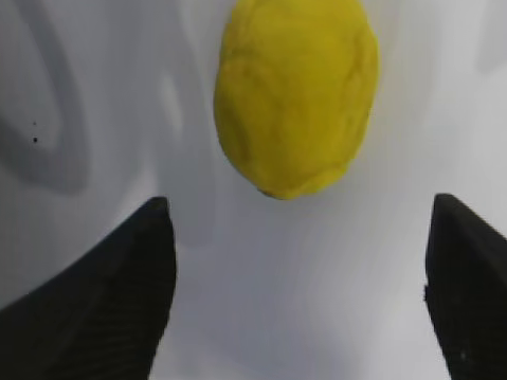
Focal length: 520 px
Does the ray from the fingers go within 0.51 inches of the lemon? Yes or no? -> No
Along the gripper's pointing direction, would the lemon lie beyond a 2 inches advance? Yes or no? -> No
